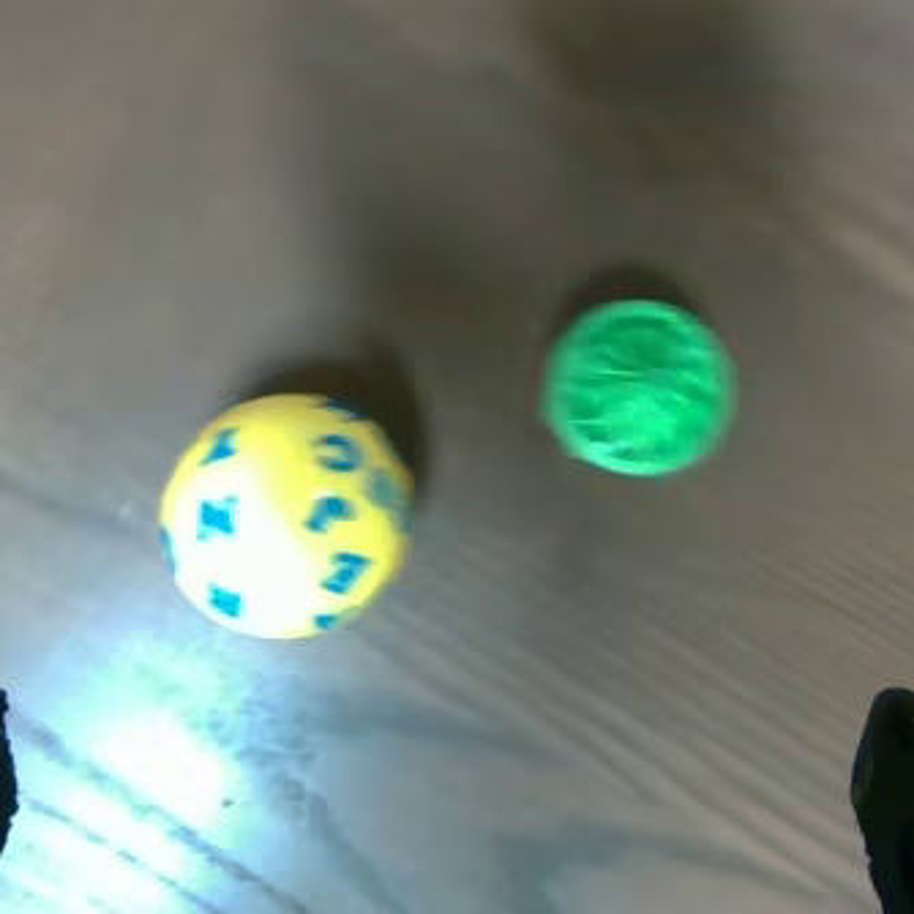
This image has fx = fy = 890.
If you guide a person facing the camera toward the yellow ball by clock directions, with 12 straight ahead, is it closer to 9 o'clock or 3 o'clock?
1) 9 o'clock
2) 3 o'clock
2
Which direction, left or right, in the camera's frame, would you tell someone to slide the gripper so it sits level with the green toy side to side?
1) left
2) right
2
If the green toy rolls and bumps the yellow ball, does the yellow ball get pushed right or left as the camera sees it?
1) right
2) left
2
